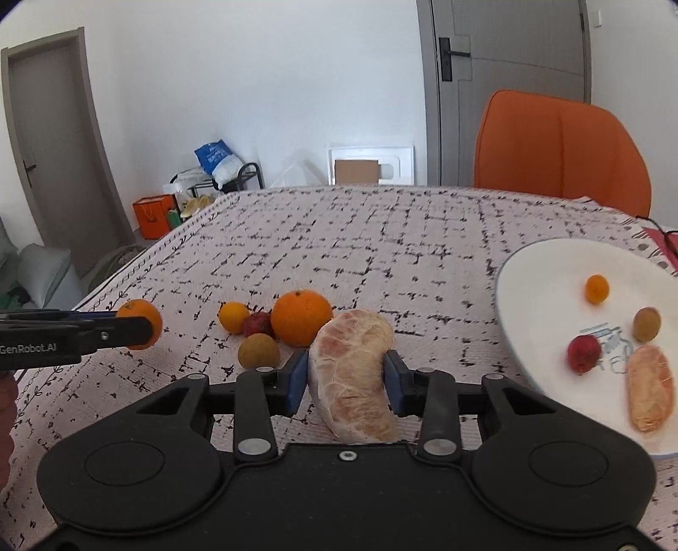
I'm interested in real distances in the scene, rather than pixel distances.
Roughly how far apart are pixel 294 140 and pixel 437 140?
2.627ft

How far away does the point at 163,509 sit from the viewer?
3.4cm

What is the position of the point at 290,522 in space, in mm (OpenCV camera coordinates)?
(-9, 38, 38)

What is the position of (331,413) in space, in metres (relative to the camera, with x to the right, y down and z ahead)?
(-0.007, 0.050, 0.111)

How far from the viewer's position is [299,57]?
4.550 ft

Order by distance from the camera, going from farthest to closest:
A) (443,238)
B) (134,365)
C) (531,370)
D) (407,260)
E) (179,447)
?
(443,238), (407,260), (134,365), (531,370), (179,447)

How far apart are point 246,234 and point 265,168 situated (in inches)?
64.45

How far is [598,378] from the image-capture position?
15.3 cm

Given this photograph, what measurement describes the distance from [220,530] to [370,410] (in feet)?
0.266

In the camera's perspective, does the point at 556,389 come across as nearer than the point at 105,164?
Yes

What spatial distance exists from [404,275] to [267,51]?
177.0 cm

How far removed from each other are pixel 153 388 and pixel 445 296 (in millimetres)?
238

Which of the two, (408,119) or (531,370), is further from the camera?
(408,119)

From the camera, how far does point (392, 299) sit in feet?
0.822

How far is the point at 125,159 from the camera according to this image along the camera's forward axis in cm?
203.4

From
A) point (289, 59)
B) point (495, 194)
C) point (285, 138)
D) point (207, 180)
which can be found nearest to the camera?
point (495, 194)

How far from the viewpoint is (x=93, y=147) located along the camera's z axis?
1.737m

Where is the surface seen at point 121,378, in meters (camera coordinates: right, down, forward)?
(-0.185, 0.080, 0.200)

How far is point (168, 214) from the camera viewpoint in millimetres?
2037

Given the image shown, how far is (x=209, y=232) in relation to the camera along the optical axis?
1.340 ft

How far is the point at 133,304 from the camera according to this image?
182mm

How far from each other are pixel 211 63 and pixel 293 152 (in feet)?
2.706

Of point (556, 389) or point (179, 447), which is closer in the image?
point (179, 447)
